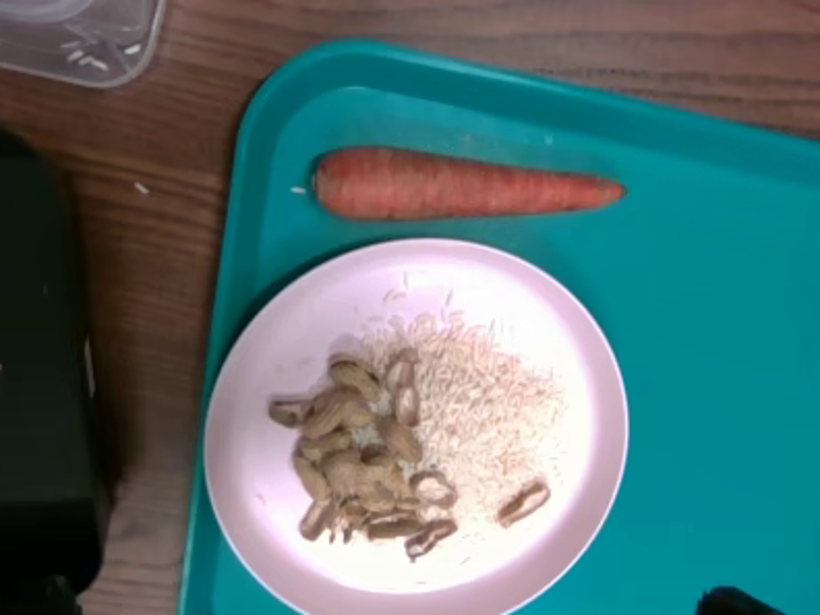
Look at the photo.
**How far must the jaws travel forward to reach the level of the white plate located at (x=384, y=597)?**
approx. 17.4 cm

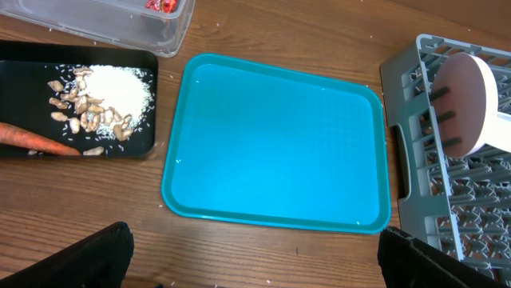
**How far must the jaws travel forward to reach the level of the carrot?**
approx. 26.4 cm

